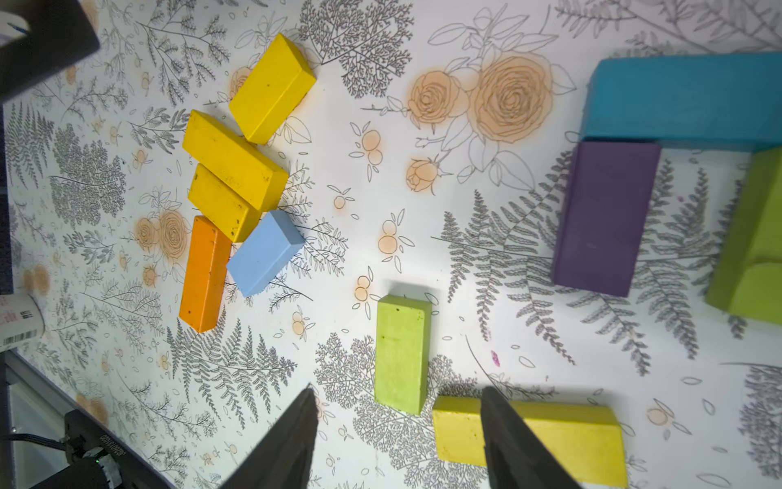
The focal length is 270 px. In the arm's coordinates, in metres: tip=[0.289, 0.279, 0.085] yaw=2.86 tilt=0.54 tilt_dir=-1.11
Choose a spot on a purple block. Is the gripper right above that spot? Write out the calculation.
Purple block: pixel (605, 216)
Where the gripper would land: (443, 327)
Error right in the image ~ 0.073 m
Error up in the image ~ 0.061 m
Image right, in the arm's axes = (cos(yaw), sin(yaw)) = (cos(2.86), sin(2.86)) = (-0.961, 0.278)
Image up, in the arm's axes = (-sin(yaw), cos(yaw)) = (-0.278, -0.961)
Move = error right * image right + error up * image up = 0.073 * (-0.961, 0.278) + 0.061 * (-0.278, -0.961) = (-0.087, -0.038) m
New position = tip + move = (0.289, 0.279) + (-0.087, -0.038) = (0.202, 0.241) m
Distance to move = sqrt((-0.087)**2 + (-0.038)**2) = 0.095 m
Lined up (within 0.02 m)? 0.095 >= 0.02, so no
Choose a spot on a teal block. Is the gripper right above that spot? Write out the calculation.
Teal block: pixel (685, 96)
Where the gripper would land: (443, 327)
Error right in the image ~ 0.096 m
Error up in the image ~ 0.105 m
Image right, in the arm's axes = (cos(yaw), sin(yaw)) = (cos(2.86), sin(2.86)) = (-0.961, 0.278)
Image up, in the arm's axes = (-sin(yaw), cos(yaw)) = (-0.278, -0.961)
Move = error right * image right + error up * image up = 0.096 * (-0.961, 0.278) + 0.105 * (-0.278, -0.961) = (-0.121, -0.074) m
New position = tip + move = (0.289, 0.279) + (-0.121, -0.074) = (0.168, 0.205) m
Distance to move = sqrt((-0.121)**2 + (-0.074)**2) = 0.142 m
Lined up (within 0.02 m)? 0.142 >= 0.02, so no
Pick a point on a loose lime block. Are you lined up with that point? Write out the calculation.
Loose lime block: pixel (402, 351)
Where the gripper would land: (443, 327)
Error right in the image ~ -0.021 m
Error up in the image ~ -0.011 m
Image right, in the arm's axes = (cos(yaw), sin(yaw)) = (cos(2.86), sin(2.86)) = (-0.961, 0.278)
Image up, in the arm's axes = (-sin(yaw), cos(yaw)) = (-0.278, -0.961)
Move = error right * image right + error up * image up = -0.021 * (-0.961, 0.278) + (-0.011) * (-0.278, -0.961) = (0.023, 0.005) m
New position = tip + move = (0.289, 0.279) + (0.023, 0.005) = (0.312, 0.284) m
Distance to move = sqrt(0.023**2 + 0.005**2) = 0.024 m
Lined up (within 0.02 m)? 0.024 >= 0.02, so no
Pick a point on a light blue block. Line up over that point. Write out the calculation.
Light blue block: pixel (263, 253)
Where the gripper would land: (443, 327)
Error right in the image ~ -0.123 m
Error up in the image ~ 0.037 m
Image right, in the arm's axes = (cos(yaw), sin(yaw)) = (cos(2.86), sin(2.86)) = (-0.961, 0.278)
Image up, in the arm's axes = (-sin(yaw), cos(yaw)) = (-0.278, -0.961)
Move = error right * image right + error up * image up = -0.123 * (-0.961, 0.278) + 0.037 * (-0.278, -0.961) = (0.108, -0.070) m
New position = tip + move = (0.289, 0.279) + (0.108, -0.070) = (0.397, 0.209) m
Distance to move = sqrt(0.108**2 + (-0.070)**2) = 0.129 m
Lined up already (within 0.02 m)? 0.129 >= 0.02, so no
